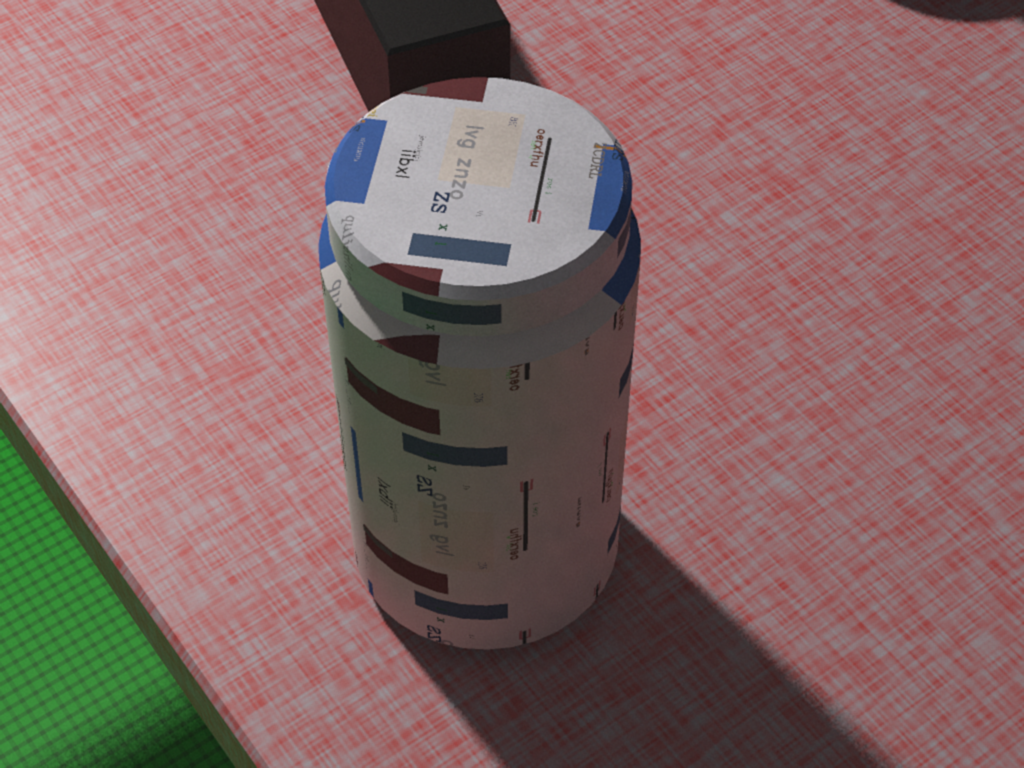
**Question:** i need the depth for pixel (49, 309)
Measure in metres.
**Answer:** Approximately 0.55 m.

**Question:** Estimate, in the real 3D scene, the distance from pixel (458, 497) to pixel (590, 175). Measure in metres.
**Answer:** 0.08 m or so.

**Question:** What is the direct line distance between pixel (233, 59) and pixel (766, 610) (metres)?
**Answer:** approx 0.26 m

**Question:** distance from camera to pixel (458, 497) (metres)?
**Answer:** Roughly 0.42 m from the viewpoint.

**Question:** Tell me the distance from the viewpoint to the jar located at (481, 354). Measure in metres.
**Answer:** Looks like 0.38 m.

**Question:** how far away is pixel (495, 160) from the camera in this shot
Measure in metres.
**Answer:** About 0.39 m from the camera.

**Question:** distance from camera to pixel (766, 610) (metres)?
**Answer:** Its depth is about 0.48 m.

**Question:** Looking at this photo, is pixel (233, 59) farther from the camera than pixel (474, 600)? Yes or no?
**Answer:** yes

